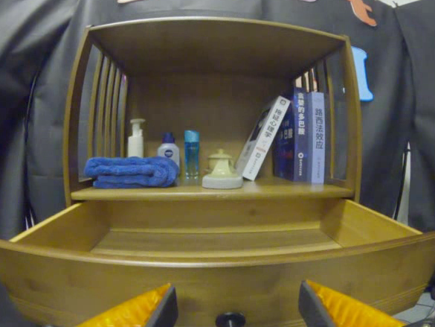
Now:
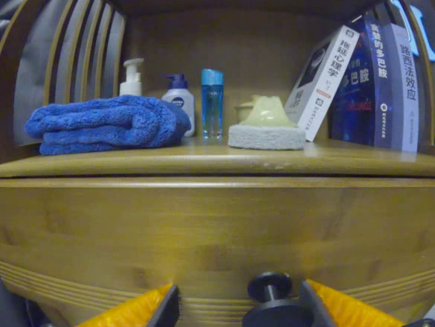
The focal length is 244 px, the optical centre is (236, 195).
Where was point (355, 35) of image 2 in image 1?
[287, 103]
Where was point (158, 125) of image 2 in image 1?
[167, 176]
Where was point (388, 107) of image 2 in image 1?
[304, 155]
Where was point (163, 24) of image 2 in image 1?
[155, 88]
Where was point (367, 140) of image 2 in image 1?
[290, 177]
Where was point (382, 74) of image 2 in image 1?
[301, 132]
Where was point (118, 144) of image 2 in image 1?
[145, 185]
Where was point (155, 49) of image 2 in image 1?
[149, 105]
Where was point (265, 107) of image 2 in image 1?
[220, 167]
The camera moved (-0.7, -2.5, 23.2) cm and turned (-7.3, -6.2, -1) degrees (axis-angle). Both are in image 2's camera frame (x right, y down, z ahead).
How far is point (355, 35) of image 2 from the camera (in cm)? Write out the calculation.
In image 1: (287, 103)
Lens distortion: too large to triangulate
Depth by eye: about 27.9 cm
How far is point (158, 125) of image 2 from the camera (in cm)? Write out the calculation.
In image 1: (167, 176)
Lens distortion: too large to triangulate
Depth by eye: about 21.0 cm
